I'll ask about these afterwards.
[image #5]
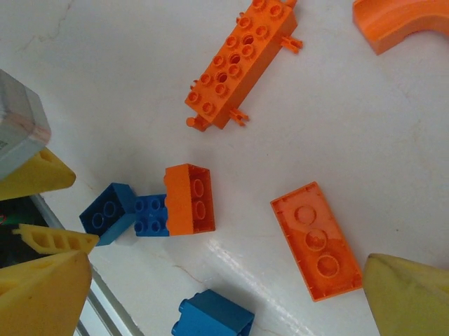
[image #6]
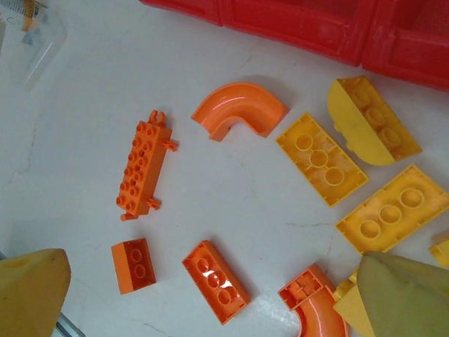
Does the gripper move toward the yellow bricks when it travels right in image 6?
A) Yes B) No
A) Yes

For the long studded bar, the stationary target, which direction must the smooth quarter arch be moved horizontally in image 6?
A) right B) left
B) left

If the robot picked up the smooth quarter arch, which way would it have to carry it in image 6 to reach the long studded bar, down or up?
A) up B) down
B) down

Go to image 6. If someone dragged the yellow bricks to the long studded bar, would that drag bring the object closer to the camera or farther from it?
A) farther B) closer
A) farther

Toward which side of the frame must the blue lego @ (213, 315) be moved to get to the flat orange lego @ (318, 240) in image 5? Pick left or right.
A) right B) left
A) right

